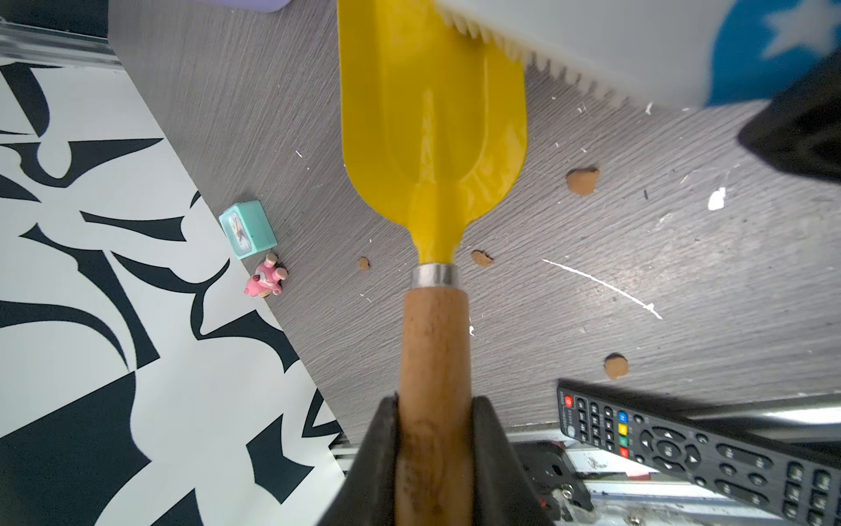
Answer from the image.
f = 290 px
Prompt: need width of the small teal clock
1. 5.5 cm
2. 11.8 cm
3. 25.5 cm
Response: 1

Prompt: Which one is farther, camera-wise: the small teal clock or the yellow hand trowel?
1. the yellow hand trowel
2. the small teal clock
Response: 2

